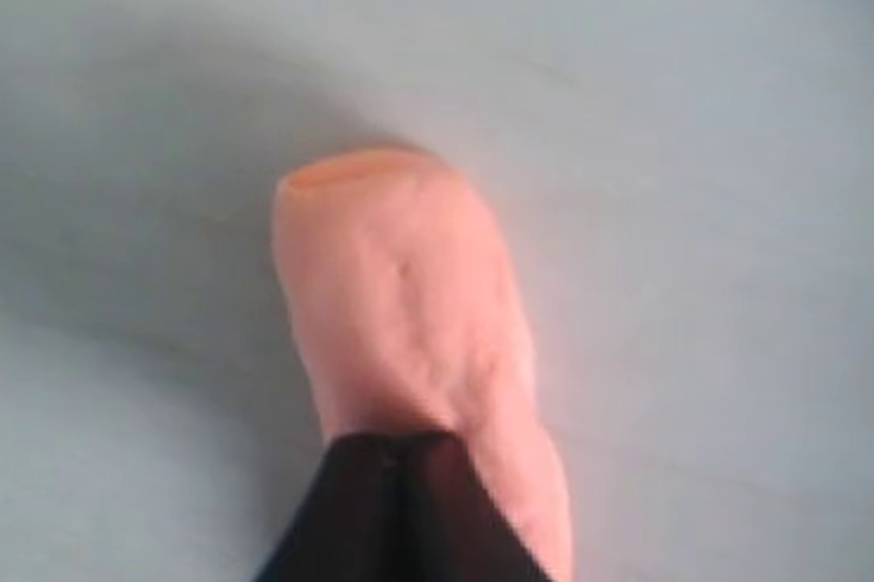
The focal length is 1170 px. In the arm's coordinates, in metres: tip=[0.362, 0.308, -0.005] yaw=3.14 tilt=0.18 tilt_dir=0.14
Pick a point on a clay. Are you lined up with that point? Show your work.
Clay: pixel (388, 371)
Spot straight below the gripper: (423, 445)
Offset right in the picture ≈ -0.003 m
Offset up in the picture ≈ 0.017 m
Picture right, in the arm's axes = (cos(yaw), sin(yaw)) = (cos(3.14), sin(3.14)) = (-1.000, 0.002)
Picture up, in the arm's axes = (-sin(yaw), cos(yaw)) = (-0.002, -1.000)
Move = offset right × picture right + offset up × picture up = -0.003 × (-1.000, 0.002) + 0.017 × (-0.002, -1.000) = (0.003, -0.017) m
New position = tip + move = (0.362, 0.308) + (0.003, -0.017) = (0.365, 0.291) m
Distance to move = √(0.003² + (-0.017)²) = 0.017 m
Lined up (within 0.02 m)? 0.017 < 0.02, so yes
